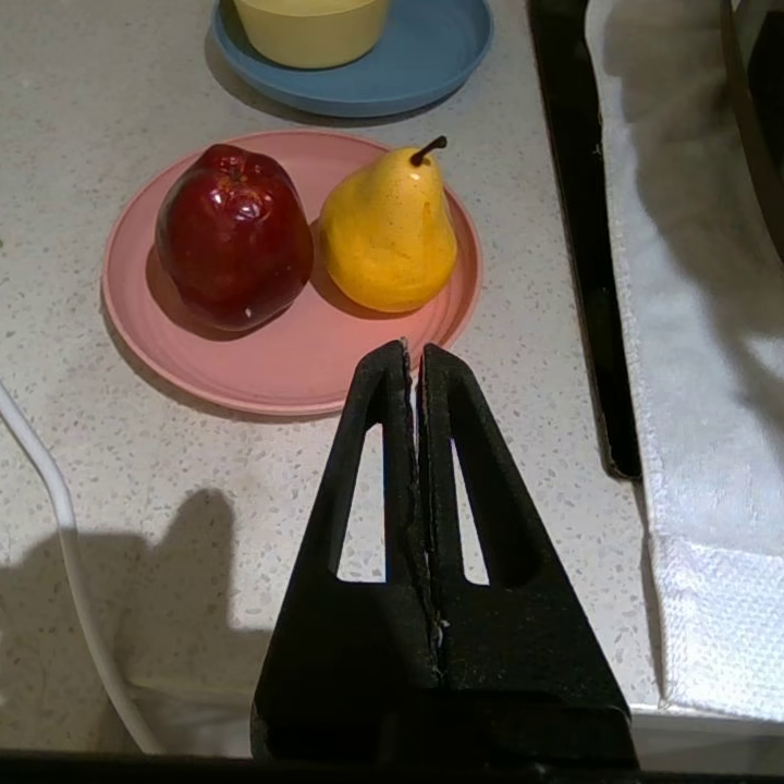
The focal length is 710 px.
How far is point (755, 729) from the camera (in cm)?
29.4
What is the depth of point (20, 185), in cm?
43.5
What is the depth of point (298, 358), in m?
0.364
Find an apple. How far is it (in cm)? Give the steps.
Pixel: (234, 246)
Edges: (191, 166), (281, 311)
Size in the image = sqrt((281 - 191)**2 + (311 - 166)**2) = 171 px
Real size ~ 8.0 cm
Distance = focal length * real size / size in the image = 710 * 8.0 / 171 = 33.2 cm
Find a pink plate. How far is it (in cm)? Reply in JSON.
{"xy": [273, 371], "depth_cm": 36.0}
